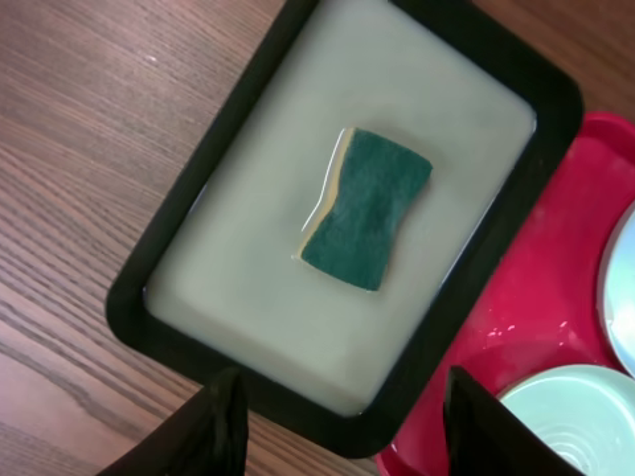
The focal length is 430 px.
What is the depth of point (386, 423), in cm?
27.3
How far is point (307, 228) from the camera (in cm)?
28.1
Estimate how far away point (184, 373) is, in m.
0.24
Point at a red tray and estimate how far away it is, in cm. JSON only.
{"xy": [528, 335], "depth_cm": 30.8}
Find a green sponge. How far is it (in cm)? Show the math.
Position in the image: (379, 172)
Edges: (331, 274), (391, 141)
Span in pixels = sqrt((391 - 331)^2 + (274 - 141)^2) = 146 px
Physical span: about 8.7 cm
Depth = focal length * physical span / span in pixels = 430 * 8.7 / 146 = 25.6 cm
